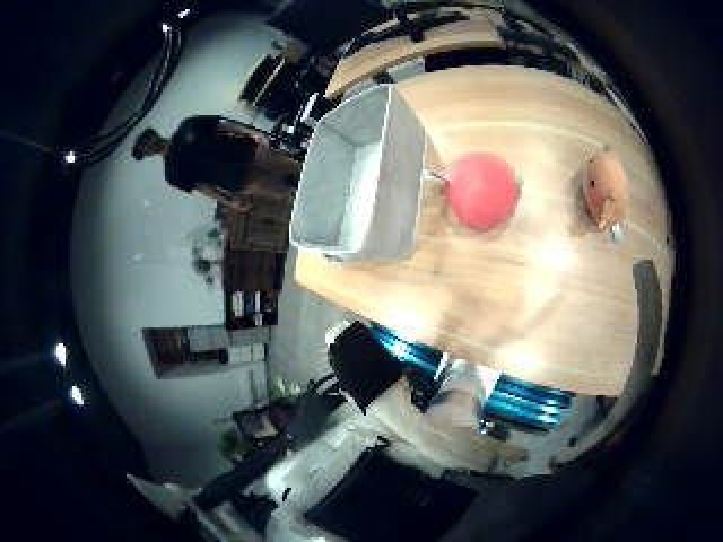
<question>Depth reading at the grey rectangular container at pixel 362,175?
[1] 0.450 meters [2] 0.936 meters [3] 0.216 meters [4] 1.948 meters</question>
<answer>[1]</answer>
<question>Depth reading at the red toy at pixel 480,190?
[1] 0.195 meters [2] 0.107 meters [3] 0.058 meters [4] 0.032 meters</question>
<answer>[1]</answer>
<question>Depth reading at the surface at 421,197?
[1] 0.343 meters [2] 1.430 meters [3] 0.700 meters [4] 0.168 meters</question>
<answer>[1]</answer>
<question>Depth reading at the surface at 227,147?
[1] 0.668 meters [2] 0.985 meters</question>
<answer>[1]</answer>
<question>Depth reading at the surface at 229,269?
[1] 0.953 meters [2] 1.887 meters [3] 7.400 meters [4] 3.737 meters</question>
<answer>[2]</answer>
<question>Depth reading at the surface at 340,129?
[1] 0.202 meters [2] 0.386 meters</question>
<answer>[2]</answer>
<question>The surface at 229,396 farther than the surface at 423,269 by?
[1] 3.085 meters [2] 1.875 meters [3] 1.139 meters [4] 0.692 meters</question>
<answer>[2]</answer>
